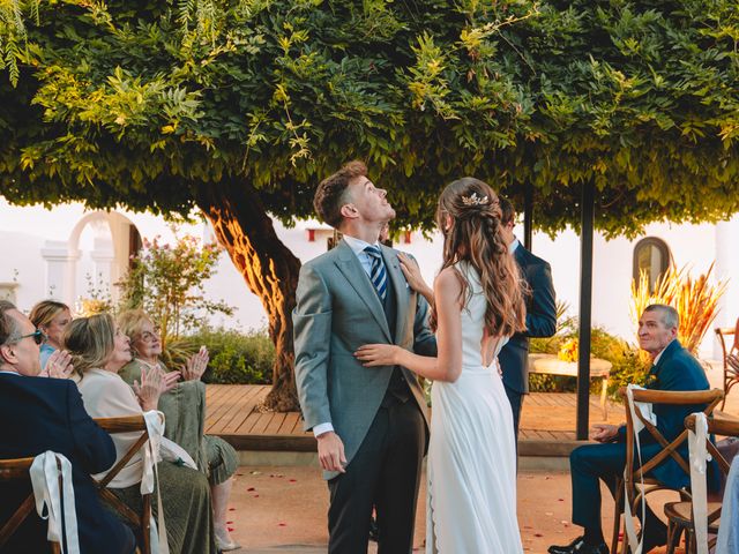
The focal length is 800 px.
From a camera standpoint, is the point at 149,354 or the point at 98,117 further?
the point at 98,117

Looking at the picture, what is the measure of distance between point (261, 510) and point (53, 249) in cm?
1265

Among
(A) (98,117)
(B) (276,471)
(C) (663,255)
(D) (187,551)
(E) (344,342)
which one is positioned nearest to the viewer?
(E) (344,342)

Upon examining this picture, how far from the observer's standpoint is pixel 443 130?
619 cm

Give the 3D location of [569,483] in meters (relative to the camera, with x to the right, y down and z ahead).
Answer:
(1.74, 1.79, 6.92)

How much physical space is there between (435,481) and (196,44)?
12.3ft

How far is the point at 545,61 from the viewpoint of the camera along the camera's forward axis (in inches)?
244

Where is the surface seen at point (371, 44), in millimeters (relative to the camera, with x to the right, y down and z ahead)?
(13, -1796, 6164)

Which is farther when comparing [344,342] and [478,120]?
[478,120]

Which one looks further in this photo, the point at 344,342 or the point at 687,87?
the point at 687,87

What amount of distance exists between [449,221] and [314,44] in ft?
9.90

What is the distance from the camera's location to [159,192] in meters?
9.16

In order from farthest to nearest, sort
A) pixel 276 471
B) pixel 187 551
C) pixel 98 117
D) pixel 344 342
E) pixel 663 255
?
pixel 663 255 → pixel 276 471 → pixel 98 117 → pixel 187 551 → pixel 344 342

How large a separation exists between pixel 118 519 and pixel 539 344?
10.5 metres

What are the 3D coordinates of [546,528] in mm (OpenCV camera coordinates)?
(1252, 1774, 5641)

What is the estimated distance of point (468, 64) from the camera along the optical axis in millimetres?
5980

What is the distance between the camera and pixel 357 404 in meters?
3.12

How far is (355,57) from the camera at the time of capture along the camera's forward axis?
19.5 feet

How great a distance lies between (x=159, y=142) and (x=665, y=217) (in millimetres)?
7393

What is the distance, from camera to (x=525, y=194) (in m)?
8.55

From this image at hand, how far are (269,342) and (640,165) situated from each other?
8632mm

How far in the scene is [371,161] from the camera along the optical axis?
273 inches

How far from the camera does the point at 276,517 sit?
19.1 ft
